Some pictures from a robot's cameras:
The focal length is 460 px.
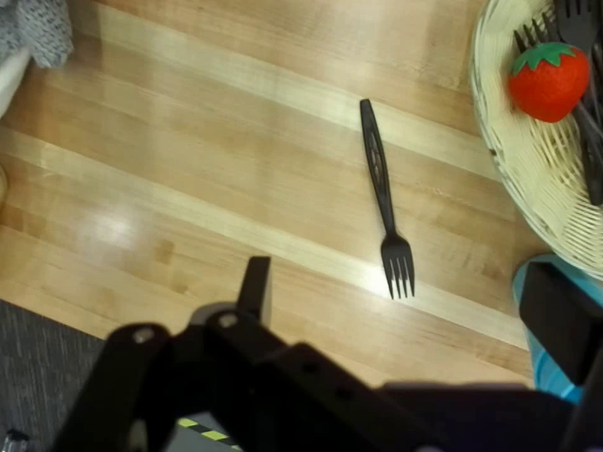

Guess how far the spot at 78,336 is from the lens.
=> About 198.0 centimeters.
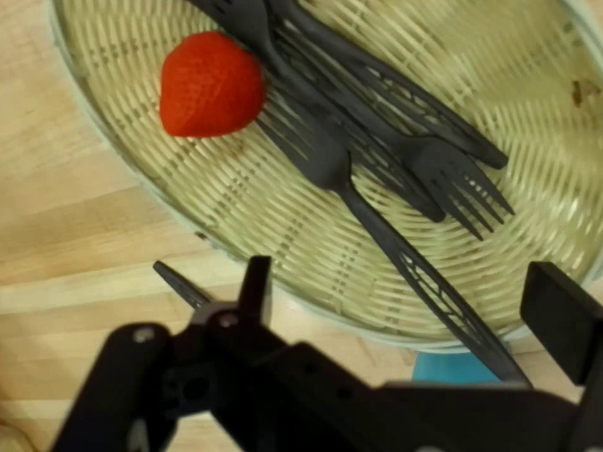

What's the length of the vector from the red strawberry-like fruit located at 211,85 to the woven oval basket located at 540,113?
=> About 13.7 centimeters.
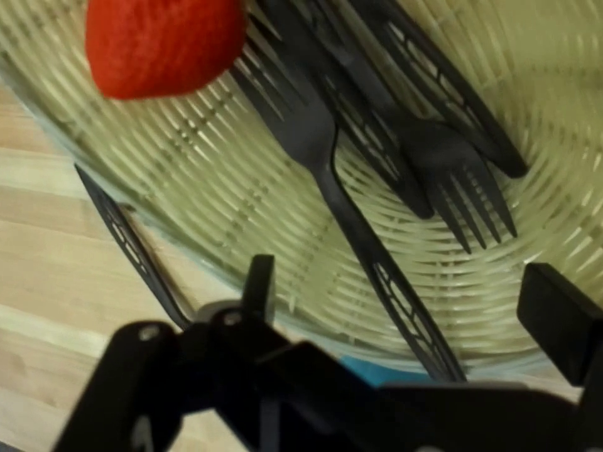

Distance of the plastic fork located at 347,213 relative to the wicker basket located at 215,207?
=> About 5.9 centimeters.
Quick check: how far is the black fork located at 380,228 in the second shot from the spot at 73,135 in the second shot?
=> About 19.2 centimeters.
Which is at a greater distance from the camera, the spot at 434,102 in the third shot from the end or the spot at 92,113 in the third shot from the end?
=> The spot at 92,113 in the third shot from the end.
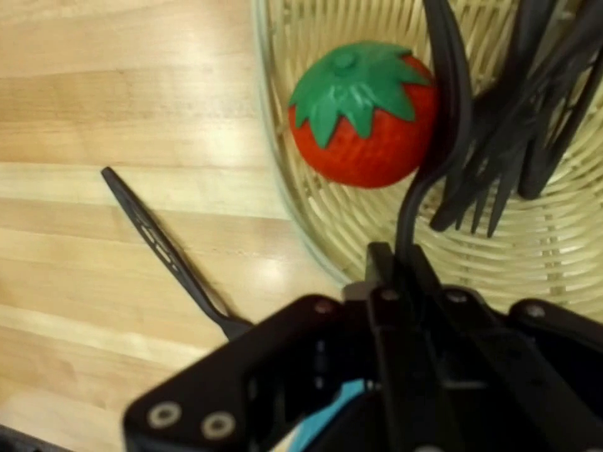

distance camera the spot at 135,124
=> About 24.8 centimeters.
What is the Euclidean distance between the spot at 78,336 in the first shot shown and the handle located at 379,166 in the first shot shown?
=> About 197.1 centimeters.
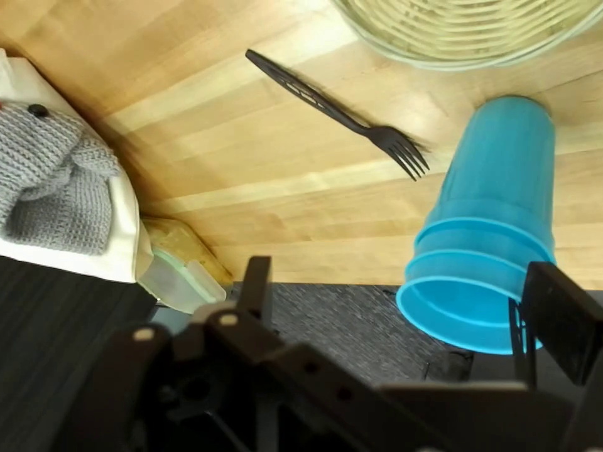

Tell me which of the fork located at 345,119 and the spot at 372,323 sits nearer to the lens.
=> The fork located at 345,119.
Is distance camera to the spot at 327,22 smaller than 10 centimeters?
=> No.
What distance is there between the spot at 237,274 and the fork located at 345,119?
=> About 42.3 centimeters.
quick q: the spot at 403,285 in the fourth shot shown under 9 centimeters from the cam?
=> No.
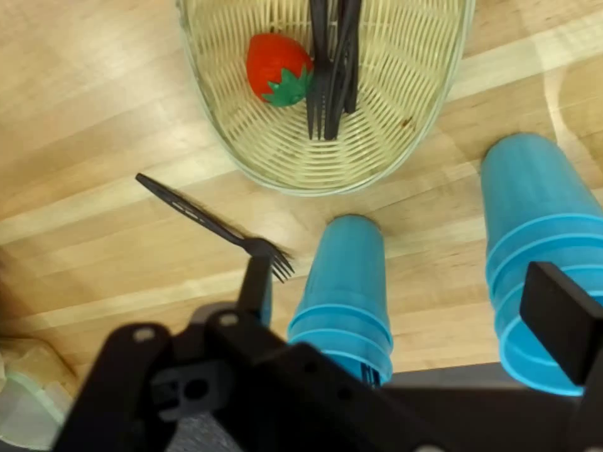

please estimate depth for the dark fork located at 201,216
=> About 42.6 centimeters.
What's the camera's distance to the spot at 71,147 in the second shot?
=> About 28.2 centimeters.
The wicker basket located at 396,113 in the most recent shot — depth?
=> About 30.4 centimeters.
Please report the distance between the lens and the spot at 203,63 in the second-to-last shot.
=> About 38.6 centimeters.
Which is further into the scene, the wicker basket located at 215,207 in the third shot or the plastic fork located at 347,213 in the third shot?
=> The wicker basket.
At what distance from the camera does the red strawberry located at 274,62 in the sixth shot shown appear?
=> About 28.1 centimeters.
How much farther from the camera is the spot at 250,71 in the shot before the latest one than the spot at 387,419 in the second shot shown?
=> 29.8 centimeters.
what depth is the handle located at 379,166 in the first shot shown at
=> About 36.5 centimeters.
